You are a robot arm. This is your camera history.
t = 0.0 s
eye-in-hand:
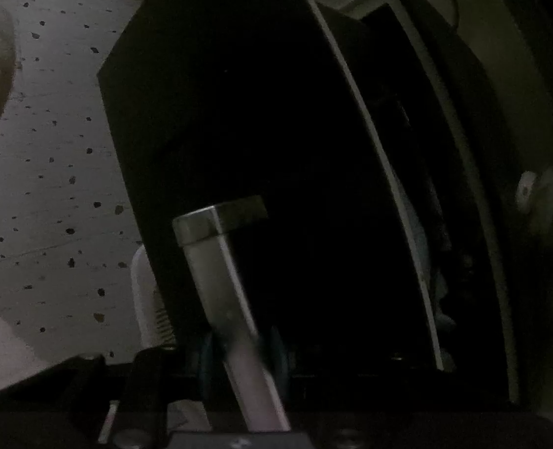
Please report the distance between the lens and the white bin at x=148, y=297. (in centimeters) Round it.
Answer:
44
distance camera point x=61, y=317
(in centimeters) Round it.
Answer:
45
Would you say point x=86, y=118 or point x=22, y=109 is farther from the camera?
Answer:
point x=86, y=118
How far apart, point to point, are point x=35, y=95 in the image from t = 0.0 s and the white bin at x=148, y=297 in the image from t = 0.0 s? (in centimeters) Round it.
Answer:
40
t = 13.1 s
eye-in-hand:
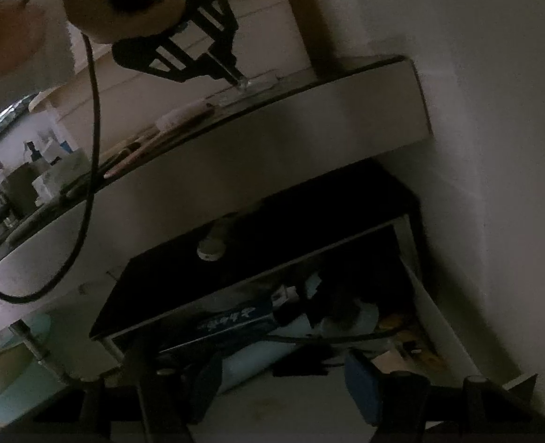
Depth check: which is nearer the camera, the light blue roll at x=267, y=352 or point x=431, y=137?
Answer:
point x=431, y=137
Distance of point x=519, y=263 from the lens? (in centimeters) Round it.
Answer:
21
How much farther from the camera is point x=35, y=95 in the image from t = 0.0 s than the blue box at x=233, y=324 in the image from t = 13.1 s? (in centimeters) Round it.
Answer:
7
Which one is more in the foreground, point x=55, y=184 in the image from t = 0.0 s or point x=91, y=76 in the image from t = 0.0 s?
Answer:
point x=55, y=184 in the image from t = 0.0 s
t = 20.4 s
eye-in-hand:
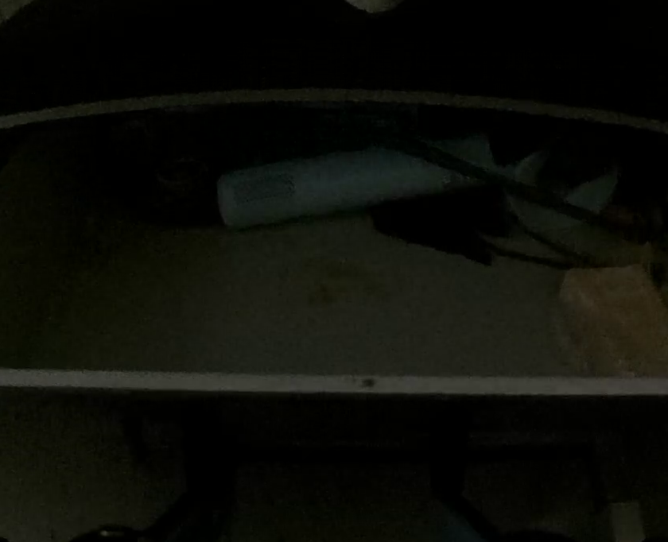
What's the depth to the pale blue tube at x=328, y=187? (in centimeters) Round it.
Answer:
31
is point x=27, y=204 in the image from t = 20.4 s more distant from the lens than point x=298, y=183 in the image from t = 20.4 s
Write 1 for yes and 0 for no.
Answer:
0
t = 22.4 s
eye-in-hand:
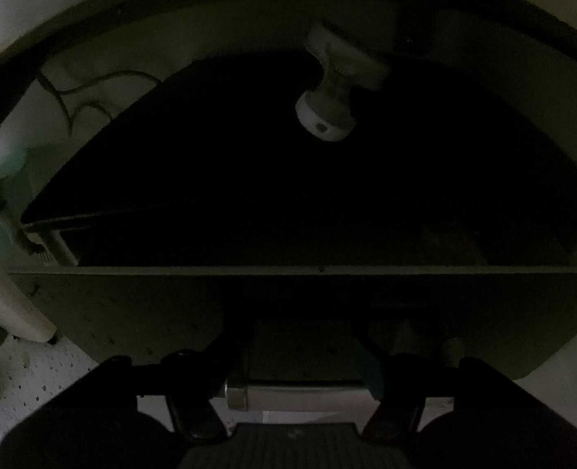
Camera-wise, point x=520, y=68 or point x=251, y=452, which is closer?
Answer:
point x=251, y=452
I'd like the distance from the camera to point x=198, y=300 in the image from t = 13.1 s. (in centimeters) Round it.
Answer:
38
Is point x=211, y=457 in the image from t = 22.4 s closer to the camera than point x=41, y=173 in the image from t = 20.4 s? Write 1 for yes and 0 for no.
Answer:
1
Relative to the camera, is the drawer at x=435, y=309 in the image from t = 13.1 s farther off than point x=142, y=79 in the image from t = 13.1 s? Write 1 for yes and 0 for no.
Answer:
0
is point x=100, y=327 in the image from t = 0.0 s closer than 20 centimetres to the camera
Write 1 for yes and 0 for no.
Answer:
0
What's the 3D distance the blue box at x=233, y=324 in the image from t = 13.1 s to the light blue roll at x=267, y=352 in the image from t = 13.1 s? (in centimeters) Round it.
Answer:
6
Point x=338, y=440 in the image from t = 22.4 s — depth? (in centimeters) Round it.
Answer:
5
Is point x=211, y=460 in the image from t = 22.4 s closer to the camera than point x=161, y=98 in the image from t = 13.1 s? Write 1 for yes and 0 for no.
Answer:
1
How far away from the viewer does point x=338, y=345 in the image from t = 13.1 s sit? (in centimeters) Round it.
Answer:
38
